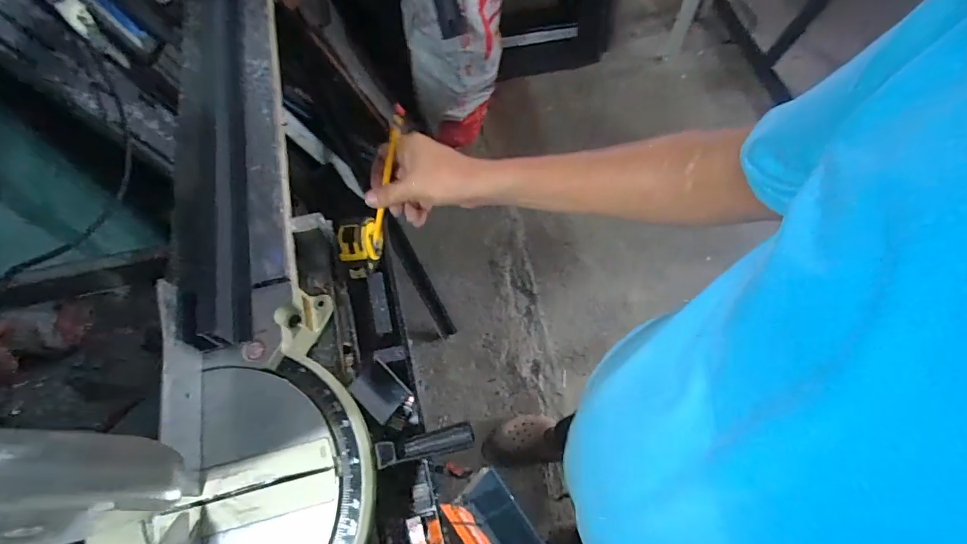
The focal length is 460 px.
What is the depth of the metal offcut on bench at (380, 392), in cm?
58.9
